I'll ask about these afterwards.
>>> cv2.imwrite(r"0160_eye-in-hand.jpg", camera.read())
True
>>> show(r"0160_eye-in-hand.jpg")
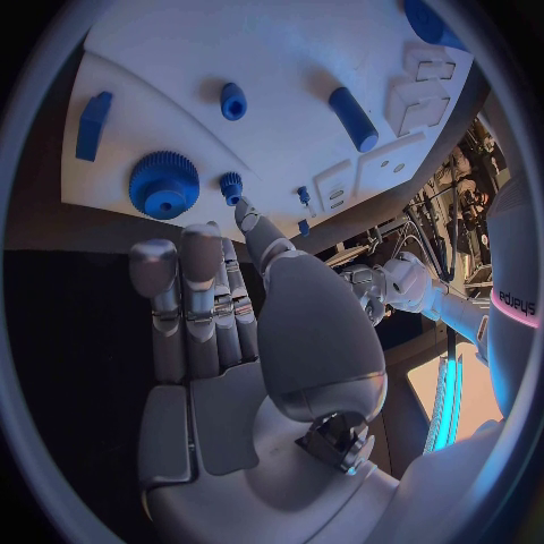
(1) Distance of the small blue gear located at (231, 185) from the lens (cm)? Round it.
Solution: I'd estimate 13 cm.
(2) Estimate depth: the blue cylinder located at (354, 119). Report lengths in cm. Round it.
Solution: The depth is 6 cm.
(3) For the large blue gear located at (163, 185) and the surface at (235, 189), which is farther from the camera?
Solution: I'd go with the surface at (235, 189).
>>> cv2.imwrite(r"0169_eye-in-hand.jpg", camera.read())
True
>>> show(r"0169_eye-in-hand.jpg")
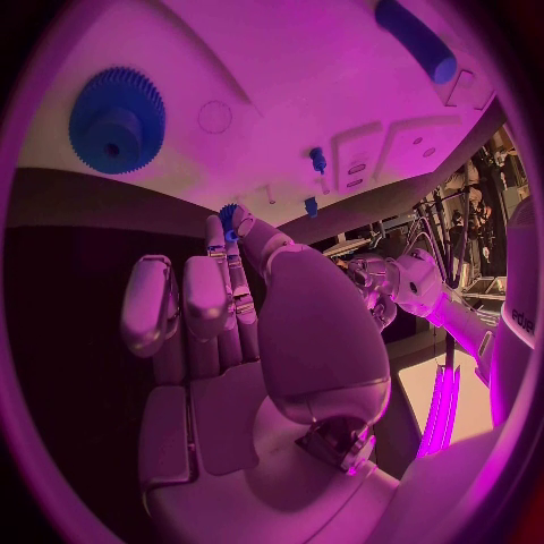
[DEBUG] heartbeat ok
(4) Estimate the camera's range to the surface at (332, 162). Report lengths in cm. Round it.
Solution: The depth is 15 cm.
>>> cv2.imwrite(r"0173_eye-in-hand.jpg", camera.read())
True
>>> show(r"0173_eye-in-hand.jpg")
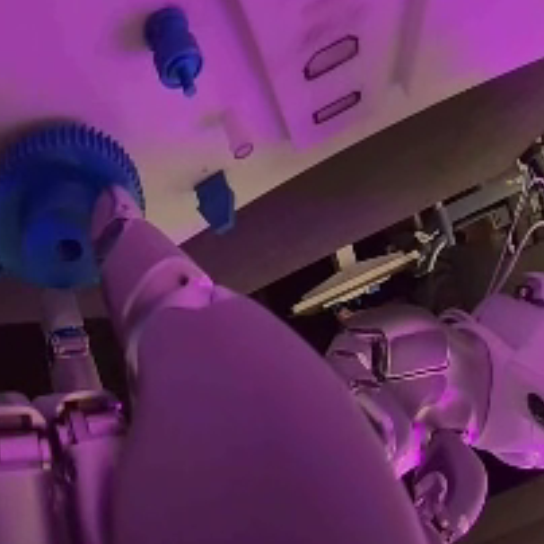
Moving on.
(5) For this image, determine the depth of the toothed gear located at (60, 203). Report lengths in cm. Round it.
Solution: Roughly 11 cm from the viewpoint.
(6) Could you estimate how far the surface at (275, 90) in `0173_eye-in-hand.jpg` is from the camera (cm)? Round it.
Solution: Maybe 14 cm.
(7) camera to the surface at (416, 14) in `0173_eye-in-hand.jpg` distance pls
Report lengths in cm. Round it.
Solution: Maybe 13 cm.
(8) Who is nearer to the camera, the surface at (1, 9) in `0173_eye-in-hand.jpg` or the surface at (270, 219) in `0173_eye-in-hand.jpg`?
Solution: The surface at (1, 9) in `0173_eye-in-hand.jpg`, I think.
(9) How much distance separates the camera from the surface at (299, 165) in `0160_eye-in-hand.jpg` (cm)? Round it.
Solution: Its depth is about 15 cm.
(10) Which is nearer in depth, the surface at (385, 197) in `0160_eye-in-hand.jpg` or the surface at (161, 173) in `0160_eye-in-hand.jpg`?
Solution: It's the surface at (161, 173) in `0160_eye-in-hand.jpg`.
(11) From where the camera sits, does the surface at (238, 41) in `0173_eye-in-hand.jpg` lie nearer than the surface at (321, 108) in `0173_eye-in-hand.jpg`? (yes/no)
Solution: yes
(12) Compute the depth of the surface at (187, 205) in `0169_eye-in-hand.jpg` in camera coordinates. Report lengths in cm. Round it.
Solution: Maybe 17 cm.
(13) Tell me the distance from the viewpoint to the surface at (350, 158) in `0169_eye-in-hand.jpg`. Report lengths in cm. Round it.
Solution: Roughly 13 cm from the viewpoint.
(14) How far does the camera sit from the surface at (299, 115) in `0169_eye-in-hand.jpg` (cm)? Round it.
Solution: It's roughly 9 cm from the lens.
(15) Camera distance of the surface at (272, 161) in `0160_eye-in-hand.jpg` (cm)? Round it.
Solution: Its depth is about 12 cm.
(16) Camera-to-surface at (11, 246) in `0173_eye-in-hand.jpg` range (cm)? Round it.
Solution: About 11 cm from the camera.
